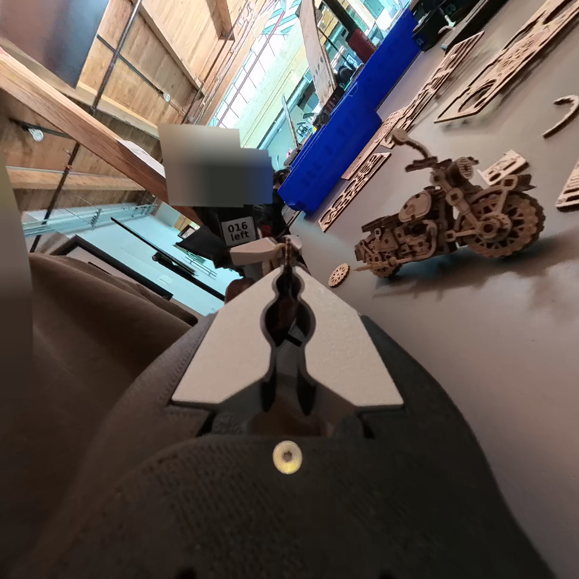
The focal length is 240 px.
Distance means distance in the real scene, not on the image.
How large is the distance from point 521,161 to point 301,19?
155.2 centimetres

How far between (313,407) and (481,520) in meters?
0.042

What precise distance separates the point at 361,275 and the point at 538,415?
179 millimetres

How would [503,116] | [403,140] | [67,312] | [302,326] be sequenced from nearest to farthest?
[302,326] → [403,140] → [503,116] → [67,312]

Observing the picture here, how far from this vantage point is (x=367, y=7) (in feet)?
13.463

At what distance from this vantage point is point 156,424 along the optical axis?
0.059 metres

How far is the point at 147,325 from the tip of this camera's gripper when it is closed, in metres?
0.216

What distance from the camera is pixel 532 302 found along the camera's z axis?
0.114 m

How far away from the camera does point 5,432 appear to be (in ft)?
0.528

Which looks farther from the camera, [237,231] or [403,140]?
[237,231]

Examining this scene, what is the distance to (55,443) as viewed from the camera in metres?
0.170

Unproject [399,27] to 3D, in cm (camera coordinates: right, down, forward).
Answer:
(32.0, -76.5, 70.9)

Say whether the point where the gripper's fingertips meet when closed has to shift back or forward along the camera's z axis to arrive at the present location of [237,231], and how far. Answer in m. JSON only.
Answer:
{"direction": "forward", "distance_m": 0.148}

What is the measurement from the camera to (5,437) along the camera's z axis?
16.0cm

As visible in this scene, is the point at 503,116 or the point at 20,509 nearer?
the point at 20,509

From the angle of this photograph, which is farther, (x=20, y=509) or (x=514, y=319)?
(x=20, y=509)

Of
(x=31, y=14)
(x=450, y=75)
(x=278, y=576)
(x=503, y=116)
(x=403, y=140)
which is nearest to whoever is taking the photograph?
(x=278, y=576)

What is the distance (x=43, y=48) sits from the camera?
1.667m

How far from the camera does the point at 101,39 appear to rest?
113.43 inches

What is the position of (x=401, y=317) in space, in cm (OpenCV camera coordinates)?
(8.1, 2.0, 17.6)

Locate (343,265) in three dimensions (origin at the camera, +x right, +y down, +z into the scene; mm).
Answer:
(67, -30, 303)

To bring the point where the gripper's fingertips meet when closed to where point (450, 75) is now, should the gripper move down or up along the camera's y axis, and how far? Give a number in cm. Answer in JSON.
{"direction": "up", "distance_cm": 29.9}

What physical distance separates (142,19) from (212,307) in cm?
421.9

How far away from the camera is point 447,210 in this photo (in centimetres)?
15.4

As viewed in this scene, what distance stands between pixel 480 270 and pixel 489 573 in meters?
0.147

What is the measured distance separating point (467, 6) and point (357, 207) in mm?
546

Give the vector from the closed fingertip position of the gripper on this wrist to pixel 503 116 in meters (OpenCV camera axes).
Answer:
(0.187, -0.136, 0.060)
